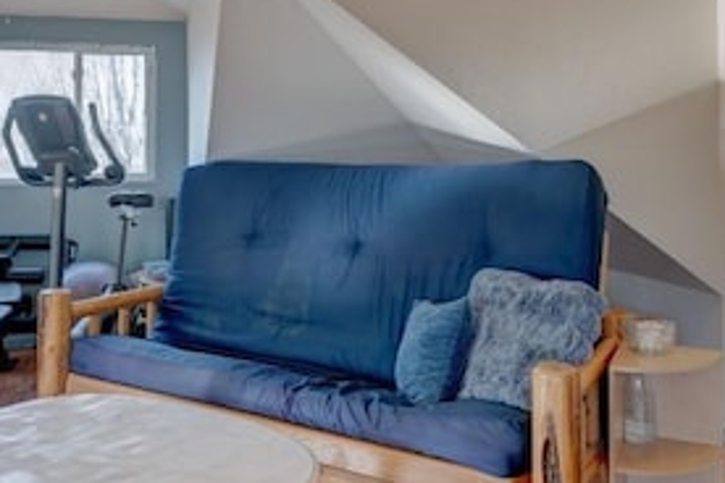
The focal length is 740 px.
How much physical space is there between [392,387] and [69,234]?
262 cm

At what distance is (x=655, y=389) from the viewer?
2.29m

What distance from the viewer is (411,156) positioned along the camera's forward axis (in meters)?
3.87

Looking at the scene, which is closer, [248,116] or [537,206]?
[537,206]

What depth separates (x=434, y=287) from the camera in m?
2.53

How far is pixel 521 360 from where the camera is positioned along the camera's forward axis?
2140 mm

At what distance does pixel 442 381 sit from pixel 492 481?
398mm

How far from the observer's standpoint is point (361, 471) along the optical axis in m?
2.10

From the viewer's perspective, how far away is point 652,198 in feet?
8.82

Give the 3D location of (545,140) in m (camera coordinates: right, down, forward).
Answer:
(0.67, -0.38, 2.68)

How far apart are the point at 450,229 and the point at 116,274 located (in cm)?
233

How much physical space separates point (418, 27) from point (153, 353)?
56.3 inches

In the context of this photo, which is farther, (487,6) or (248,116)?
(248,116)

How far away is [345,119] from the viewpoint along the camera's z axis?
3.53m

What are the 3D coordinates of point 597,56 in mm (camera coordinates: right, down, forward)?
(828, -658, 2531)

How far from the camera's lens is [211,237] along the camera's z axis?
297cm

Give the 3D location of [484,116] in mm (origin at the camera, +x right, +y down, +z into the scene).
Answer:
(449, -467, 2674)

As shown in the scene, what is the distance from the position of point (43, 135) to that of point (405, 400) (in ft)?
7.10

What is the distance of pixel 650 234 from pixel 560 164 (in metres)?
0.59

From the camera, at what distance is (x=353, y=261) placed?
270cm

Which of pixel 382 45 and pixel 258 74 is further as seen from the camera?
pixel 258 74

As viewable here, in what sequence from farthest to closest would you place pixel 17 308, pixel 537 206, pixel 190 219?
pixel 17 308 > pixel 190 219 > pixel 537 206

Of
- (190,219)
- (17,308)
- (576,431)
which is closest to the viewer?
(576,431)
